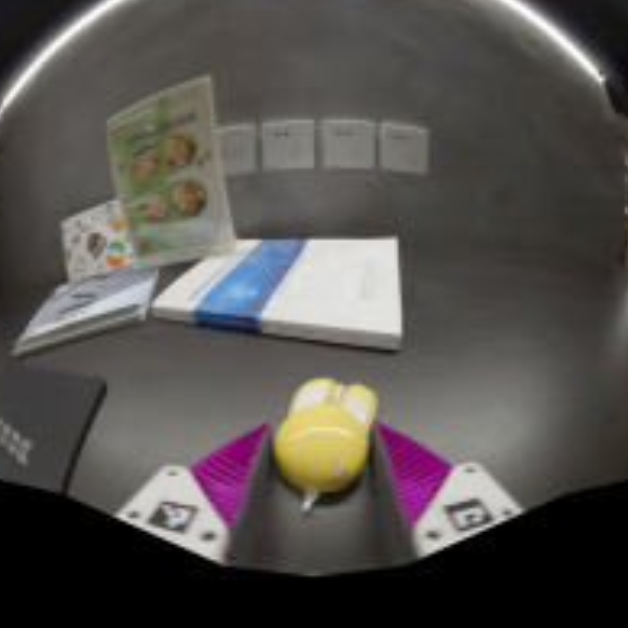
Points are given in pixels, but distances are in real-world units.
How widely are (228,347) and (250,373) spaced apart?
0.05m

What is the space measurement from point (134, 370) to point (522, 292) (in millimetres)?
562

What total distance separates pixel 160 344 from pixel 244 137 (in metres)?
0.36

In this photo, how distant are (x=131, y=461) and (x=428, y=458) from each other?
0.21 m

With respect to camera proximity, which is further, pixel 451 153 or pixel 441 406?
pixel 451 153

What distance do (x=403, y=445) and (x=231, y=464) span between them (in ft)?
0.28

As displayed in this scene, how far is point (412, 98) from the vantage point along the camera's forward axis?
1.200ft

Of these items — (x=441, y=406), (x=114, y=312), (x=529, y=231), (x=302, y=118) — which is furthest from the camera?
(x=529, y=231)

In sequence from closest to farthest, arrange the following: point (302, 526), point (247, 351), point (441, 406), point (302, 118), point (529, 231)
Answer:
1. point (302, 526)
2. point (441, 406)
3. point (247, 351)
4. point (302, 118)
5. point (529, 231)

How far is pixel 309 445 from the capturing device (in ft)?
0.45

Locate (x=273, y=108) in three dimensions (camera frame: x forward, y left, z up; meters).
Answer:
(0.382, 0.068, 0.349)

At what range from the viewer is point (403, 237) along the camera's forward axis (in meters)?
0.52

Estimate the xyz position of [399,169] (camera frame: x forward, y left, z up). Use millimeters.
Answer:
(443, -152, 258)

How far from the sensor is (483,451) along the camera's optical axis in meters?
0.17

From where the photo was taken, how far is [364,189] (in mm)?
465

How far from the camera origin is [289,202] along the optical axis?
18.80 inches

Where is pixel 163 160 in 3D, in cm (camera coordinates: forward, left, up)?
(35.5, 24.0, 24.7)

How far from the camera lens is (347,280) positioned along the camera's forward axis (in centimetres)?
34.7

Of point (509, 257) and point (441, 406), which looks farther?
point (509, 257)

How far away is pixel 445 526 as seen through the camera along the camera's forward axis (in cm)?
6.0

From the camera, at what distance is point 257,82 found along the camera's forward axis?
0.35m

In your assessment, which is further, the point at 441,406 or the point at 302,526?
the point at 441,406

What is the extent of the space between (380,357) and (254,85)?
1.552 ft
